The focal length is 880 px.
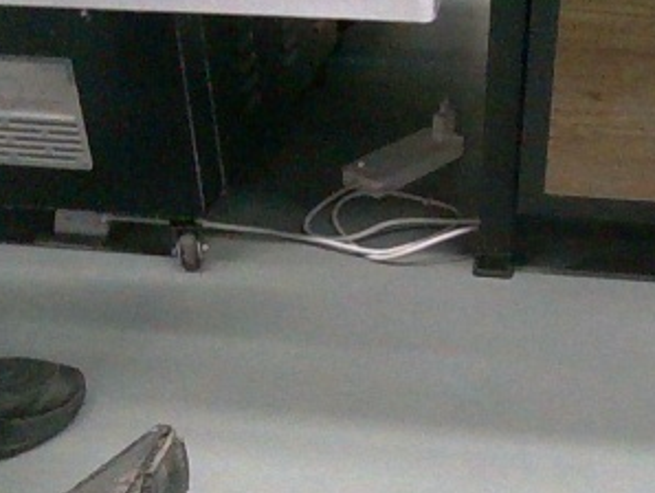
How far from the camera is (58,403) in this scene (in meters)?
0.894

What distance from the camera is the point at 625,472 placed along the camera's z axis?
781 mm

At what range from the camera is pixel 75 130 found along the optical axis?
3.423 feet

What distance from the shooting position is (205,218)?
1.162m

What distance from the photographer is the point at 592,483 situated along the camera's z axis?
775mm

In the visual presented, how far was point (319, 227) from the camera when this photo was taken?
117.2 centimetres
